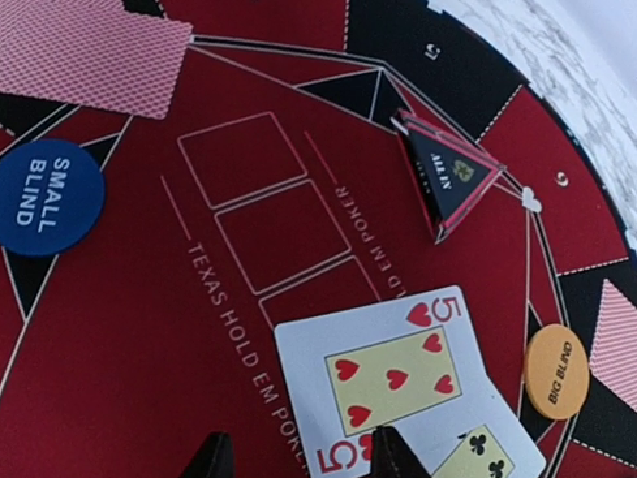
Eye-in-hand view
Reading the picture as a north-up map, is the blue disc at [46, 186] further north than the orange disc at [556, 366]?
[A] yes [B] no
-> [A] yes
If a person described the blue disc at [46, 186] as being to the left of the orange disc at [556, 366] here, did they make an error?
[A] yes [B] no
-> [B] no
Which arrow key, right or left, moves a cursor on this image from the orange disc at [556, 366] toward the card at [394, 362]?
[A] left [B] right
-> [A] left
If a robot asked for the item further left, in the camera's view, chose wrongly, which did it take, the blue disc at [46, 186] or the card at [394, 362]?
[A] the blue disc [B] the card
-> [B] the card
